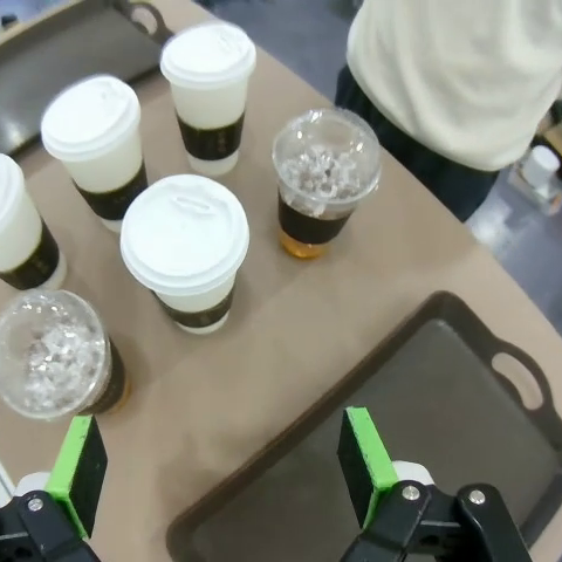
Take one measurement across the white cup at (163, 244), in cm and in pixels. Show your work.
Physical size ≈ 8.4 cm
Endpoints: (122, 233), (239, 267)
Size in pixels = √((239 − 122)² + (267 − 233)²) = 122 px
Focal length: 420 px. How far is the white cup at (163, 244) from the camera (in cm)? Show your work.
Distance from the camera = focal length × physical size ÷ size in pixels = 420 × 8.4 ÷ 122 = 28.9 cm
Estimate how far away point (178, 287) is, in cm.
27.0
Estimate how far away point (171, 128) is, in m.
0.516
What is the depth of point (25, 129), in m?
0.502
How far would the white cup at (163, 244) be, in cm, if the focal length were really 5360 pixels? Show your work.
Distance from the camera = focal length × physical size ÷ size in pixels = 5360 × 8.4 ÷ 122 = 369.0 cm
